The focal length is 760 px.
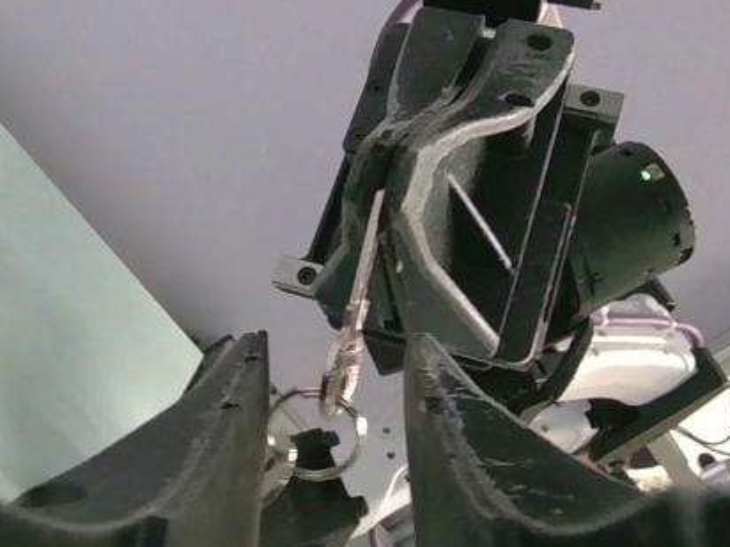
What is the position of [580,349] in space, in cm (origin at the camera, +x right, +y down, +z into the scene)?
(10.2, 3.6, 36.5)

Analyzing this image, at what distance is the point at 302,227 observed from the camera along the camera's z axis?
29.66 inches

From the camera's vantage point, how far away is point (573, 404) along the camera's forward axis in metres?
0.518

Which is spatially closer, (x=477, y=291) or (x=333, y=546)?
(x=477, y=291)

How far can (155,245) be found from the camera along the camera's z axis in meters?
0.764

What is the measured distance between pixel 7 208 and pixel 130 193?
0.481ft

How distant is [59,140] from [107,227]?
96 mm

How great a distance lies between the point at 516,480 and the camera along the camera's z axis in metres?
0.078

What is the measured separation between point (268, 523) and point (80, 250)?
33.6 centimetres

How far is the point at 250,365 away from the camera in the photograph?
0.123 metres

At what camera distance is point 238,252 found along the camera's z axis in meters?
0.766

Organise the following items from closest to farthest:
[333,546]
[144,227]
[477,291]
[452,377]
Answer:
[452,377] → [477,291] → [333,546] → [144,227]

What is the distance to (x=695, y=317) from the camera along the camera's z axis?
2.540 feet

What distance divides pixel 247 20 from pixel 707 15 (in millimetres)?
408

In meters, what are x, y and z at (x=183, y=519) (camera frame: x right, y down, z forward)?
(-0.015, 0.020, 0.063)

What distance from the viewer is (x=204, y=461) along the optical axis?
85mm

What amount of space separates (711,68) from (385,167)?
64.3 cm

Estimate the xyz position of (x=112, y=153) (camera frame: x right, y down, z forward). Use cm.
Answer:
(-24.6, -11.7, 73.1)

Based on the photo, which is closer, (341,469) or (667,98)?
(341,469)

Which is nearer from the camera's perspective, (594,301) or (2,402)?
(594,301)

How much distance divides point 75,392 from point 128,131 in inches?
10.92

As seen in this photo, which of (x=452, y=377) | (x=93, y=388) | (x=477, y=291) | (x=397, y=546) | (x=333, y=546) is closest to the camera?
(x=452, y=377)

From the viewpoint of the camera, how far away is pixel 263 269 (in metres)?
0.772
